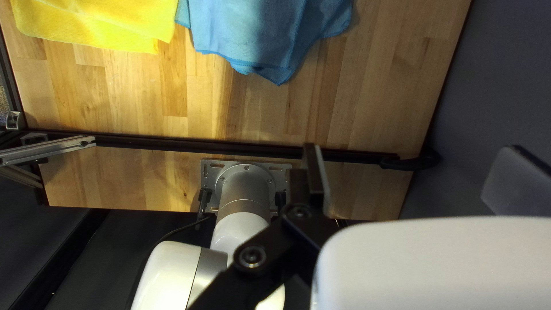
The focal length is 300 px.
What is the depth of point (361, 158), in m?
0.614
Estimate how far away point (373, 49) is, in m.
0.545
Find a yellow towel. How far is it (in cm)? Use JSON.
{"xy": [121, 25], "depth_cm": 49.0}
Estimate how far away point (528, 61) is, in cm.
40.2
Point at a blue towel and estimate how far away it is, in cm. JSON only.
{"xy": [263, 34], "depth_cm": 49.4}
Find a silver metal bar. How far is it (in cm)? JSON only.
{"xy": [16, 155], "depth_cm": 47.3}
